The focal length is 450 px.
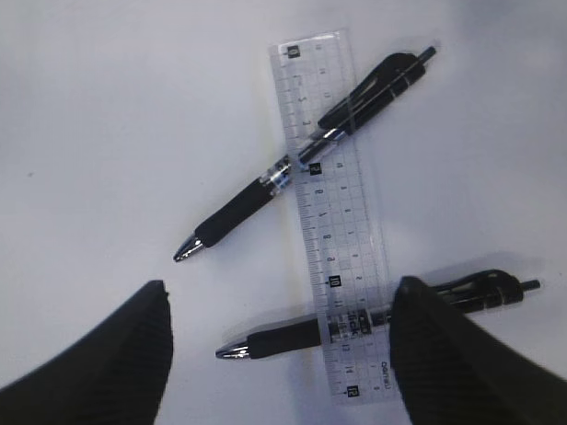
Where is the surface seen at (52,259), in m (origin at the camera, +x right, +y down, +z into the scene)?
(-0.110, 0.023, 0.218)

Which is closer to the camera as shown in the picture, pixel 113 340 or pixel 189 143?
pixel 113 340

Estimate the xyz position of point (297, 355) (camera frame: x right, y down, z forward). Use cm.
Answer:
(0.7, 6.8, 21.7)

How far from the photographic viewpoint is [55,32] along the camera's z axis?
8.15 inches

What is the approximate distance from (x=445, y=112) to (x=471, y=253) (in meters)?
0.065

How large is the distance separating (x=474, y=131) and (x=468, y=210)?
0.035m

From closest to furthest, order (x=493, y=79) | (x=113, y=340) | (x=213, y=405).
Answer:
(x=113, y=340) < (x=493, y=79) < (x=213, y=405)

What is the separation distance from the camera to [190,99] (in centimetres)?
20.6

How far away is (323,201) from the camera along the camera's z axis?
0.199m

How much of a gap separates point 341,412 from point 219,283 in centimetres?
8.4

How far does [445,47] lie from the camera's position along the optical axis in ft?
0.648

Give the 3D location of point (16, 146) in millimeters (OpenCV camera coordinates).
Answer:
(-126, -31, 214)

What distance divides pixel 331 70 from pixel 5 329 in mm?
199

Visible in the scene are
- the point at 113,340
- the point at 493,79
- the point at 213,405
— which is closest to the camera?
the point at 113,340

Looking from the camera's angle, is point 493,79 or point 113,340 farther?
point 493,79

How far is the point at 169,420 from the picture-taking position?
8.81 inches

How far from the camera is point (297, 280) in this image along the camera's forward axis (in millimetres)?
213

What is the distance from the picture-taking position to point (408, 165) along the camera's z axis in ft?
0.670

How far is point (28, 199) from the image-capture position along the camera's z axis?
0.216 m

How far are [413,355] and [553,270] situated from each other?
0.453ft

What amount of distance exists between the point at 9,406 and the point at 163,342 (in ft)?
0.153

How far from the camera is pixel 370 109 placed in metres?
0.195
